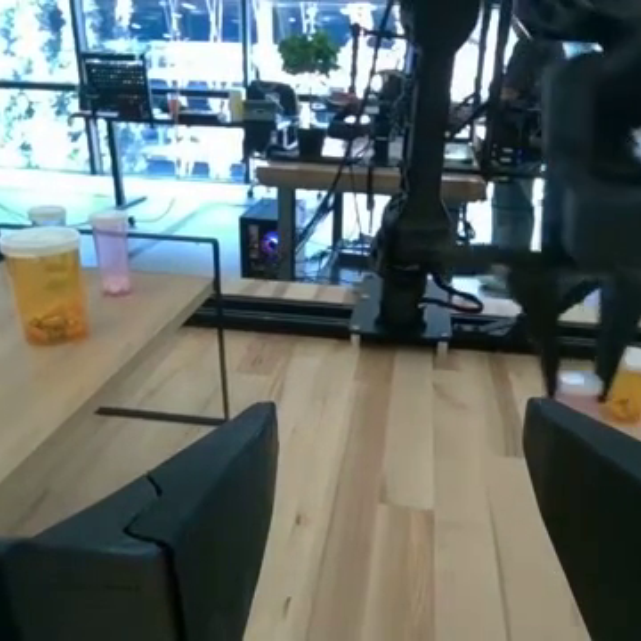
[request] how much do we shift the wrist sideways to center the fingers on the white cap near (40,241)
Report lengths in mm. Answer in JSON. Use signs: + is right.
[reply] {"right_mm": -198}
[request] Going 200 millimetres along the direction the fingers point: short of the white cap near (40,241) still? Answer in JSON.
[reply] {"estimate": true}
